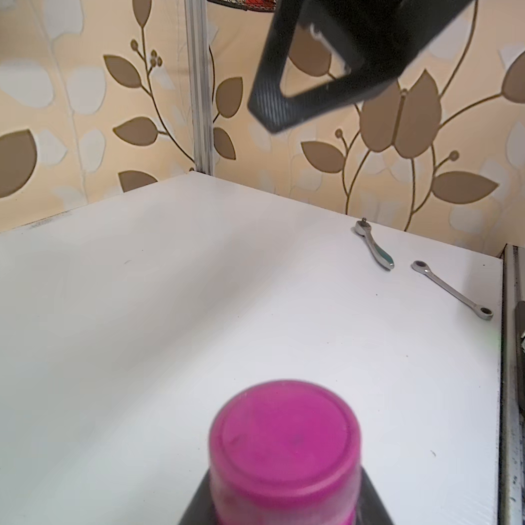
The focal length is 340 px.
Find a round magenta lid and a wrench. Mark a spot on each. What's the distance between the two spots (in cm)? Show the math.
Round magenta lid: pixel (285, 441), depth: about 7.4 cm
Wrench: pixel (452, 290), depth: about 47.5 cm
Difference across the image: about 23.8 cm
Depth difference = 47.5 - 7.4 = 40.1 cm
Distance = sqrt(difference across the image^2 + depth difference^2) = sqrt(23.8^2 + 40.1^2) = 46.6 cm
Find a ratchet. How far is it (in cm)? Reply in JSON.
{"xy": [377, 252], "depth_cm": 53.5}
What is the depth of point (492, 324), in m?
0.43
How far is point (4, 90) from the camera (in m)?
0.49
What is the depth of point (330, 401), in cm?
8.3
